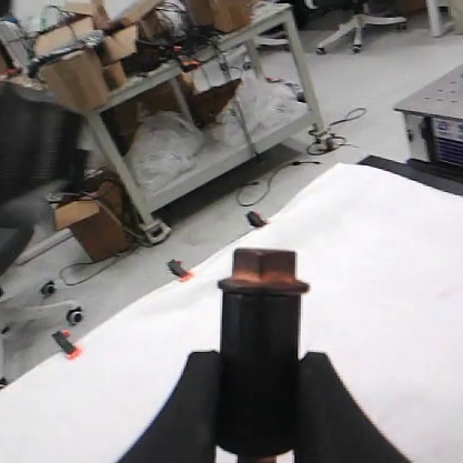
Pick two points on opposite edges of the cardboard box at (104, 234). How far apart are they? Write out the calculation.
True size ≈ 26.2 cm
Edge pixels: (84, 199), (115, 254)
Size in pixels = √((115 − 84)² + (254 − 199)²) = 63 px
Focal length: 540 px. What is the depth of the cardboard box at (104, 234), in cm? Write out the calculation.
Distance from the camera = focal length × true size ÷ size in pixels = 540 × 26.2 ÷ 63 = 224.6 cm
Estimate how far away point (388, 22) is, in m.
3.405
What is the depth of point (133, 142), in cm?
244.1
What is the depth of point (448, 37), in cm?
296.2
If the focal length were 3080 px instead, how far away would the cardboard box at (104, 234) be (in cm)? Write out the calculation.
Distance from the camera = focal length × true size ÷ size in pixels = 3080 × 26.2 ÷ 63 = 1280.9 cm
